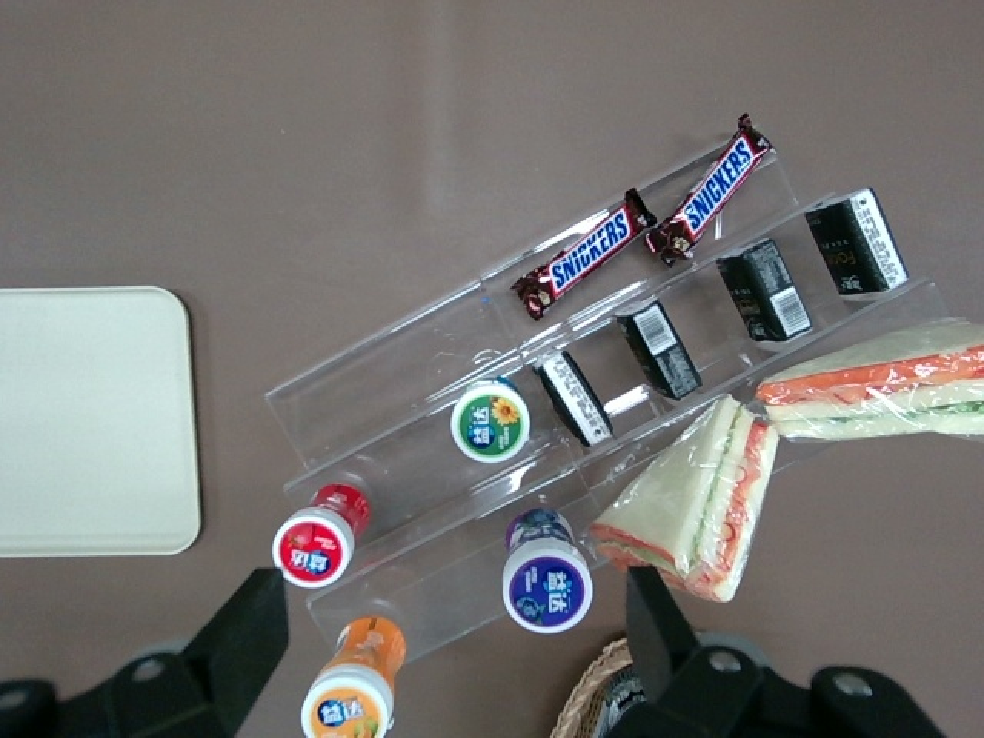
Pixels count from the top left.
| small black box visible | yes |
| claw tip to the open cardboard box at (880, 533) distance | can't see any open cardboard box |
